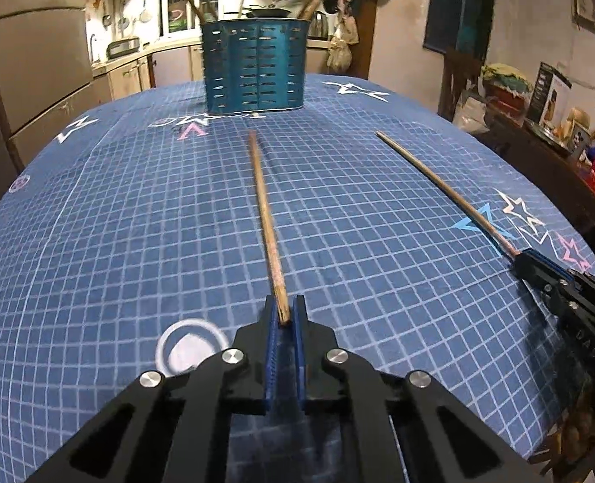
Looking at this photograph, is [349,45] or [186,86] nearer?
[186,86]

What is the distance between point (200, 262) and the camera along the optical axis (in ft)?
0.49

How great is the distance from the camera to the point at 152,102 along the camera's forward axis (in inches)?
16.24

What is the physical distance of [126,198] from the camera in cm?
19.1

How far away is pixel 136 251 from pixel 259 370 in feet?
0.42

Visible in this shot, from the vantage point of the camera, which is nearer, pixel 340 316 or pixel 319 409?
pixel 319 409

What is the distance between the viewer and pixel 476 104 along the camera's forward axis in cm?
123.8

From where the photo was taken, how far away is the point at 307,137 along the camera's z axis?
28.2 centimetres

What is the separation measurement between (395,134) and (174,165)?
0.27 meters

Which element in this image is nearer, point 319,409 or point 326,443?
point 319,409

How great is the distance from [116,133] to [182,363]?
365mm

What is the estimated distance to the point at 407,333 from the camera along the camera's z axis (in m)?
0.12

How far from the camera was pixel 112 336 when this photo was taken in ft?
0.36

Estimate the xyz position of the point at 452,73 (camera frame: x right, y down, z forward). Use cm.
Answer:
(102.5, -108.9, 125.0)

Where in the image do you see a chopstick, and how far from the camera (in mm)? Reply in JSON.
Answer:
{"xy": [265, 225], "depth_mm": 170}

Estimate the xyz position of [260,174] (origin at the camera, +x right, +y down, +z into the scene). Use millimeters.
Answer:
(-31, -57, 218)

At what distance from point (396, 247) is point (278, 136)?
186mm

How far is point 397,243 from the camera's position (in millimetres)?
171
